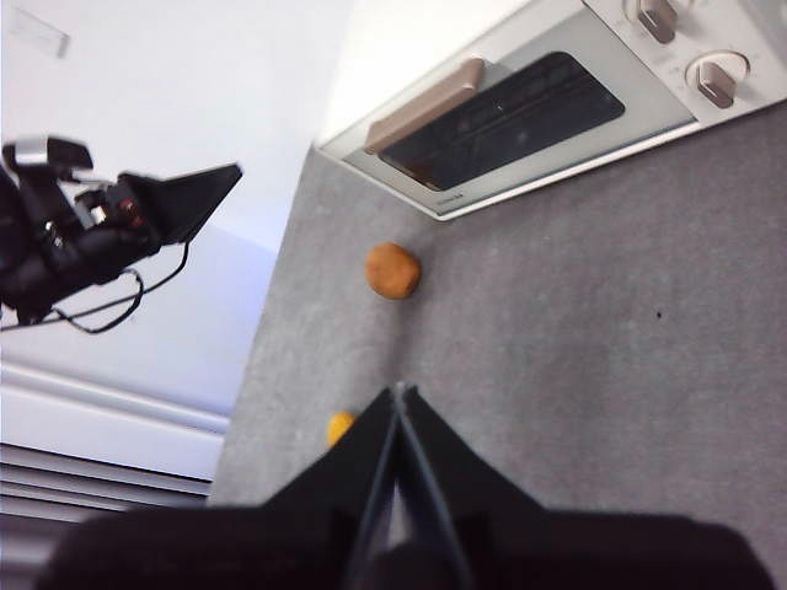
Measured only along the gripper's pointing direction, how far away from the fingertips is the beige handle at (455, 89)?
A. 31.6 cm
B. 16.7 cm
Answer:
A
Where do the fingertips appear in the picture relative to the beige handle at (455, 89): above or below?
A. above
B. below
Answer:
B
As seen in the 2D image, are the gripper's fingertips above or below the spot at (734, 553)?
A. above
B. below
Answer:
A
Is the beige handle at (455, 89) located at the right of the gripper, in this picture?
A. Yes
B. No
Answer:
A
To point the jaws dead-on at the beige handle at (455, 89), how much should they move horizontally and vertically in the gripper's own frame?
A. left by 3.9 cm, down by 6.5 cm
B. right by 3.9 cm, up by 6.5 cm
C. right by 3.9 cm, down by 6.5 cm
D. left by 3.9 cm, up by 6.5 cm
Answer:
B
